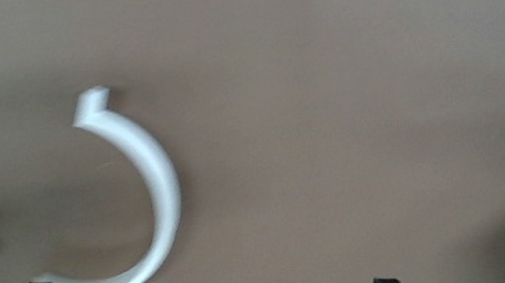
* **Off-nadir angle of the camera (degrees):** 17
